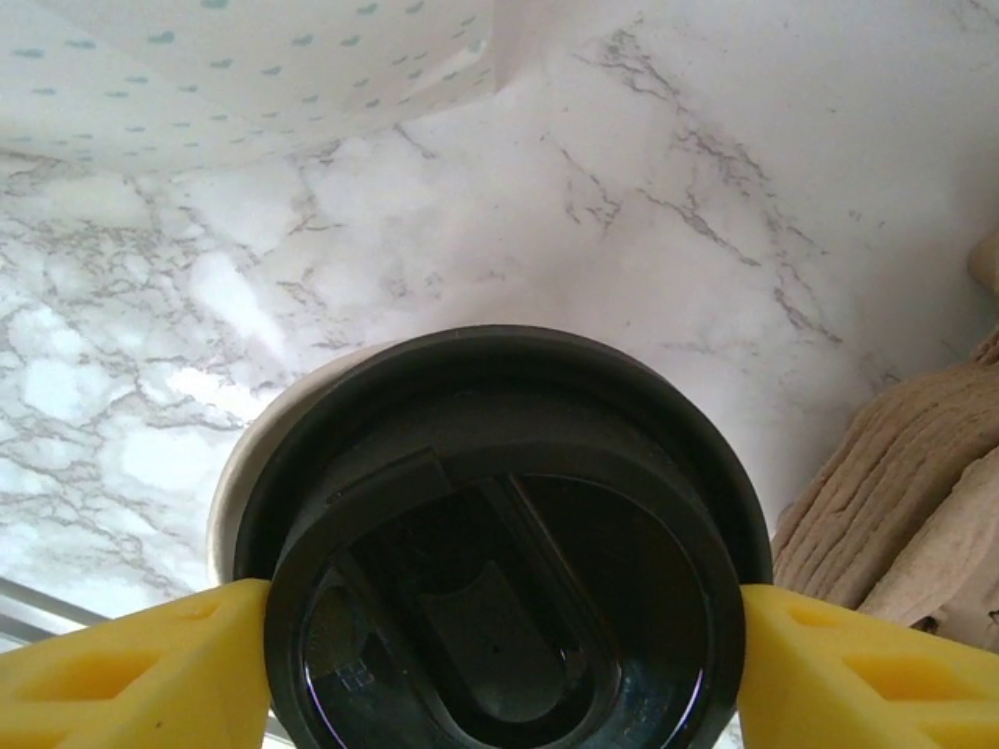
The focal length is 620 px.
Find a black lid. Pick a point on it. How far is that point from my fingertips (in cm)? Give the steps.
Where the fingertips would meet: pixel (502, 613), depth ~ 9.3 cm
Black lid: pixel (501, 568), depth ~ 8.2 cm
Forward = object depth - fingertip depth = 8.2 - 9.3 = -1.1 cm
Right of the fingertips ~ 0.0 cm
Down from the fingertips ~ -1.0 cm
Total distance = sqrt(forward**2 + right**2 + down**2) = sqrt((-1.1)**2 + 0.0**2 + (-1.0)**2) = 1.5 cm
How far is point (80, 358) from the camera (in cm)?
21.6
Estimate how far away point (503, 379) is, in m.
0.094
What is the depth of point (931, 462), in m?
0.141
